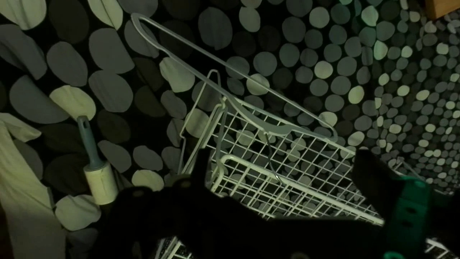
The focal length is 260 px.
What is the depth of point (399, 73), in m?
0.622
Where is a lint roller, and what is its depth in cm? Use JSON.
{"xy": [100, 182], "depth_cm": 63.9}
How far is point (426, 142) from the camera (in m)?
0.697
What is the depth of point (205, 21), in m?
0.558
